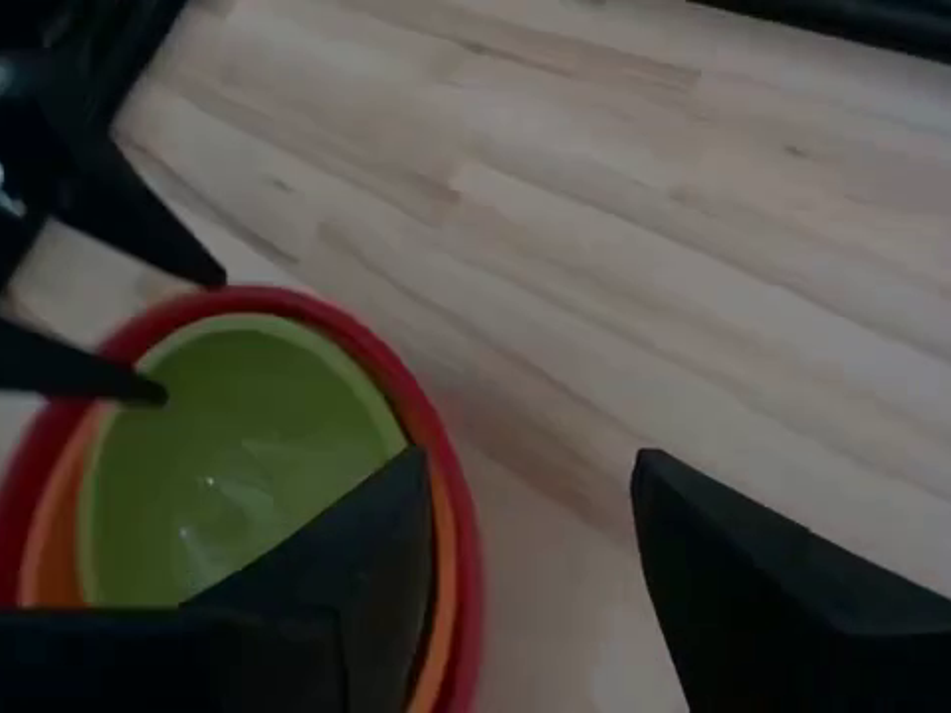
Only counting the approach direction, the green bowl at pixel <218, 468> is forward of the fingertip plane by 18.8 cm.
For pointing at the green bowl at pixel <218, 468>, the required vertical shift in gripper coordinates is down.
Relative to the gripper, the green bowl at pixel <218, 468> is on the left.
